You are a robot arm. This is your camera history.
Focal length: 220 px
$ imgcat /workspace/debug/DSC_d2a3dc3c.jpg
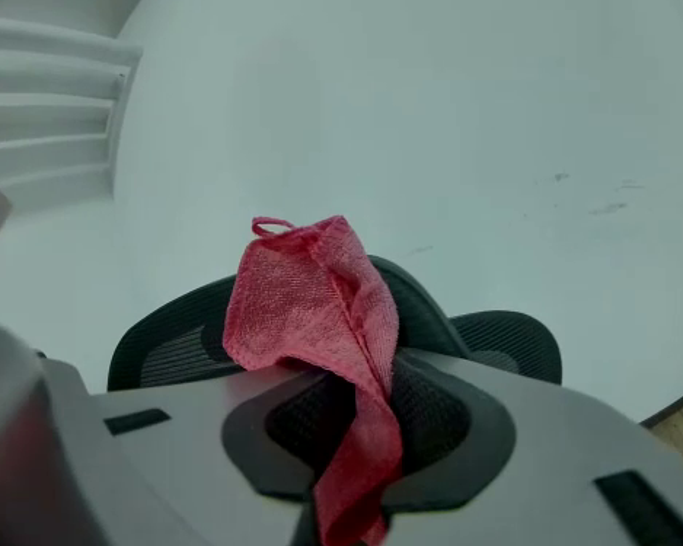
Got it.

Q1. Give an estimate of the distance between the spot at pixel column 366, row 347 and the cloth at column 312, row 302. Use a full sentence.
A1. The spot at pixel column 366, row 347 and the cloth at column 312, row 302 are 0.034 meters apart.

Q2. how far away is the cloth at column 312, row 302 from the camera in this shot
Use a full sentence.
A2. The cloth at column 312, row 302 has a depth from the camera of 0.112 meters.

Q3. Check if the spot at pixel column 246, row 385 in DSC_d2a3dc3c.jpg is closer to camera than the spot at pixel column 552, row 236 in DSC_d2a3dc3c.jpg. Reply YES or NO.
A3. YES

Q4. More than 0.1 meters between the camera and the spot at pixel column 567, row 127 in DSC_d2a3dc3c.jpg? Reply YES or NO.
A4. YES

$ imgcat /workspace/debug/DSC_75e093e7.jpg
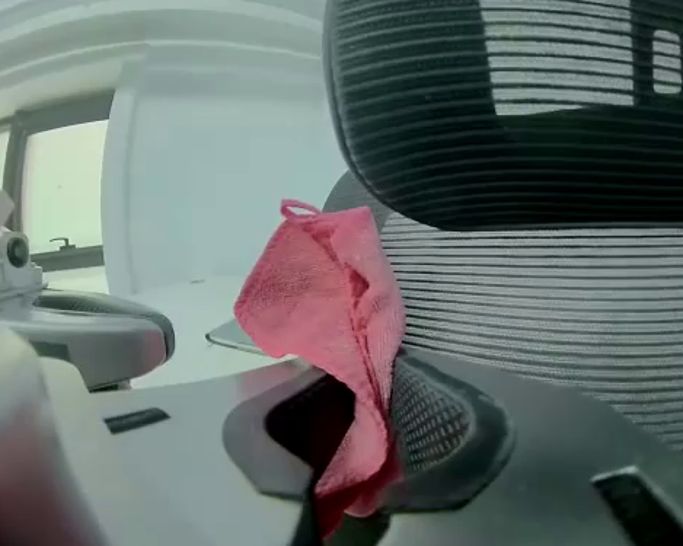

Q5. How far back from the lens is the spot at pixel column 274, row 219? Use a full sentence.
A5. The depth of the spot at pixel column 274, row 219 is 0.975 meters.

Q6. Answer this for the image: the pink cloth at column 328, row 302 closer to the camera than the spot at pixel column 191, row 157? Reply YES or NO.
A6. YES

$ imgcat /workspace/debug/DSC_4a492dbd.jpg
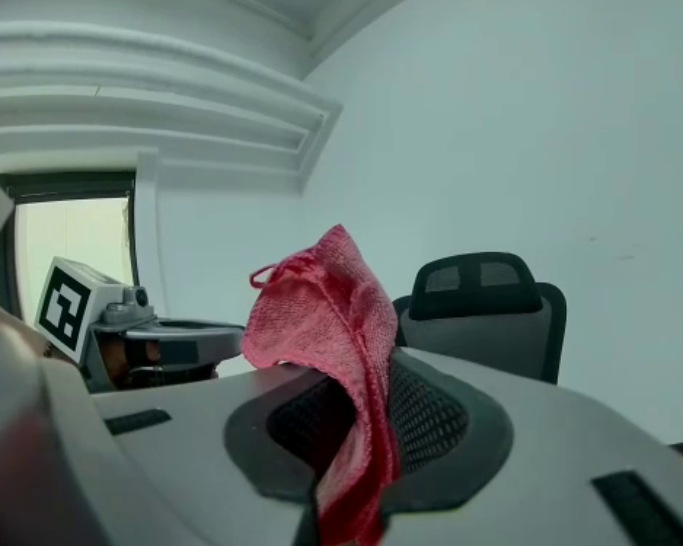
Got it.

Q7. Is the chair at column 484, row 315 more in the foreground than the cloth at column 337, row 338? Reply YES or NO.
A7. NO

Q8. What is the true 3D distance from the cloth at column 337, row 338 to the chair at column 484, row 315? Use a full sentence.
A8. In the real scene, the cloth at column 337, row 338 and the chair at column 484, row 315 are separated by 0.600 meters, point to point.

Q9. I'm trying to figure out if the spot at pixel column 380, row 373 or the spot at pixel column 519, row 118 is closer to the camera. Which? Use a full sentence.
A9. From the camera's viewpoint, the closer of the spot at pixel column 380, row 373 and the spot at pixel column 519, row 118 is the spot at pixel column 380, row 373.

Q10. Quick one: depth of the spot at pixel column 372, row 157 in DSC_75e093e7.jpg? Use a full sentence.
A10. The range from the camera to the spot at pixel column 372, row 157 in DSC_75e093e7.jpg is 0.064 meters.

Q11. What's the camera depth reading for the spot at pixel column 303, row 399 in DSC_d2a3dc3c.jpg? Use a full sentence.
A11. From where the picture was taken, the spot at pixel column 303, row 399 in DSC_d2a3dc3c.jpg is about 0.080 meters away.

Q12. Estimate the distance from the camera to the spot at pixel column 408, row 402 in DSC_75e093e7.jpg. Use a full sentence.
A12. The z-distance from the camera to the spot at pixel column 408, row 402 in DSC_75e093e7.jpg is 0.087 meters.

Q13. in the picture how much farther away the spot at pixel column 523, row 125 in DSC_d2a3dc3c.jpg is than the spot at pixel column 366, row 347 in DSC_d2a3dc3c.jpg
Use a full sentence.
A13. Relative to the spot at pixel column 366, row 347 in DSC_d2a3dc3c.jpg, the spot at pixel column 523, row 125 in DSC_d2a3dc3c.jpg is further back by 0.130 meters.

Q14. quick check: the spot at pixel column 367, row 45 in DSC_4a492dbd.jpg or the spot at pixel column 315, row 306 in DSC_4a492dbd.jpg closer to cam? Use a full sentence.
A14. Comparing the spot at pixel column 367, row 45 in DSC_4a492dbd.jpg and the spot at pixel column 315, row 306 in DSC_4a492dbd.jpg, the smaller distance from the camera belongs to the spot at pixel column 315, row 306 in DSC_4a492dbd.jpg.

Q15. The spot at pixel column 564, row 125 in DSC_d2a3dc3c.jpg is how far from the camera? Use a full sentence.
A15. As far as I can tell, the spot at pixel column 564, row 125 in DSC_d2a3dc3c.jpg is 0.200 meters from the camera.

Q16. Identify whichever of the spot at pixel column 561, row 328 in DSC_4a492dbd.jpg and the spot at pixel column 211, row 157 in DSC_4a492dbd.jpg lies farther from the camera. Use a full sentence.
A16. Of the spot at pixel column 561, row 328 in DSC_4a492dbd.jpg and the spot at pixel column 211, row 157 in DSC_4a492dbd.jpg, the camera is farther from the spot at pixel column 211, row 157 in DSC_4a492dbd.jpg.

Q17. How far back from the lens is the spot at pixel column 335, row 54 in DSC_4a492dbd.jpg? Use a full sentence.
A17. The distance from the camera to the spot at pixel column 335, row 54 in DSC_4a492dbd.jpg is 1.075 meters.

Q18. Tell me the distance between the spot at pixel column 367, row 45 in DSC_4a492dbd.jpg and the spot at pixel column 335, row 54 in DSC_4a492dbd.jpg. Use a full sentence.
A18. Between the spot at pixel column 367, row 45 in DSC_4a492dbd.jpg and the spot at pixel column 335, row 54 in DSC_4a492dbd.jpg, the distance is 0.299 meters.

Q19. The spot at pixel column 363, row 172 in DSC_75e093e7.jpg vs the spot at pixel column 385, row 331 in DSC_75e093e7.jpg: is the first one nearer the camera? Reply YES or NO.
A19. YES

